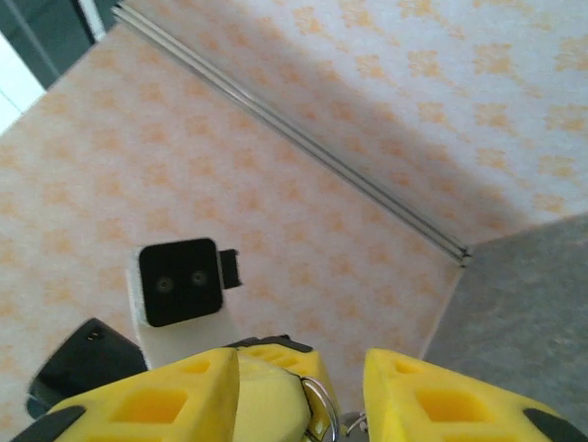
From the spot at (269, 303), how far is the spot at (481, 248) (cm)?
45.9 cm
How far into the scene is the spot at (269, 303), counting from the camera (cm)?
80.3 cm
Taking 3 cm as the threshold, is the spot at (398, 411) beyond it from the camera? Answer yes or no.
yes
